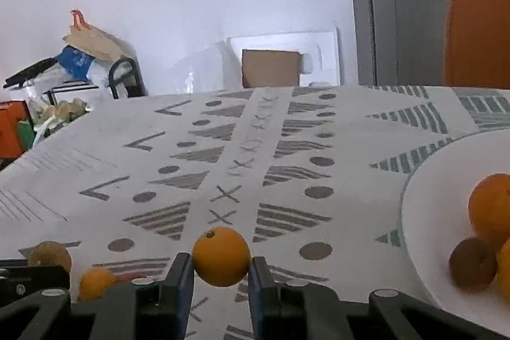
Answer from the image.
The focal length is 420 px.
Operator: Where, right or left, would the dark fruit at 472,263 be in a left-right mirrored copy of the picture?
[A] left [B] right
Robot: [A] left
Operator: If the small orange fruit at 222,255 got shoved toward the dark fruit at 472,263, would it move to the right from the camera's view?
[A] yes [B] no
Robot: [A] yes
